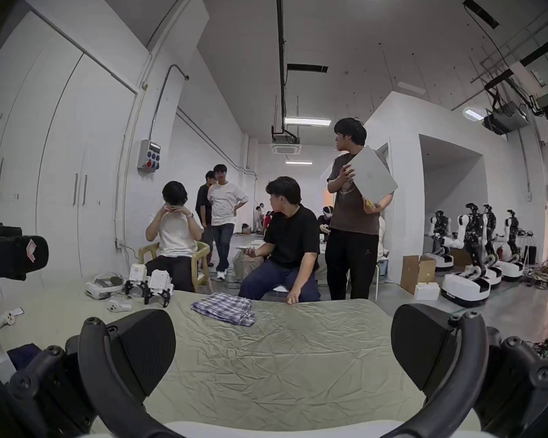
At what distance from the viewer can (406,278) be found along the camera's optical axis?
7.189 feet

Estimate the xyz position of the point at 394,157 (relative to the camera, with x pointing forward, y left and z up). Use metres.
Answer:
(2.561, -1.915, 0.966)

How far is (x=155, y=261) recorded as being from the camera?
4.481ft

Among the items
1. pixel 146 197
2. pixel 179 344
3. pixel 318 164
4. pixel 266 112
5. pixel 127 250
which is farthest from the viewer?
pixel 318 164

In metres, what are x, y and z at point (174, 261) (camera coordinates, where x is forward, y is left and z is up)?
(1.397, 0.800, -0.340)

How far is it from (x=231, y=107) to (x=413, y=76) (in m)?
6.846

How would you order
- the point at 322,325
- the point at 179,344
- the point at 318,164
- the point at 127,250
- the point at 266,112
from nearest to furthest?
the point at 179,344 < the point at 322,325 < the point at 127,250 < the point at 266,112 < the point at 318,164

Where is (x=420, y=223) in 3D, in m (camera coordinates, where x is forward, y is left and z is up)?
(2.289, -2.147, -0.081)

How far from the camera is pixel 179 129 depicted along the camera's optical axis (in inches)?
148.97

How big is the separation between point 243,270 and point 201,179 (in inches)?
146.55

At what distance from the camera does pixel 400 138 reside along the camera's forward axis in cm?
233.7

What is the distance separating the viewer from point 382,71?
399.3 cm

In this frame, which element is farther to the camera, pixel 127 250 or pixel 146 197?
pixel 146 197

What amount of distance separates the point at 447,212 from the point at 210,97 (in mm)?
7492

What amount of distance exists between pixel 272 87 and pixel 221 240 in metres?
5.502

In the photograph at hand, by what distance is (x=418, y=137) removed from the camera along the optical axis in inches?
89.59

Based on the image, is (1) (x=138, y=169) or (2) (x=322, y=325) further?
(1) (x=138, y=169)

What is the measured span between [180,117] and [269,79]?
10.692 ft

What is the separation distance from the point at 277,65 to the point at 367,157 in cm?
539.8

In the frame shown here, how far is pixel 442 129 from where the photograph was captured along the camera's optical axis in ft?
7.304

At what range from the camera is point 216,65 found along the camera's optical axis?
438.7 centimetres

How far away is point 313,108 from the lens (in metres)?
6.911

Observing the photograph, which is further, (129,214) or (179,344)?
(129,214)
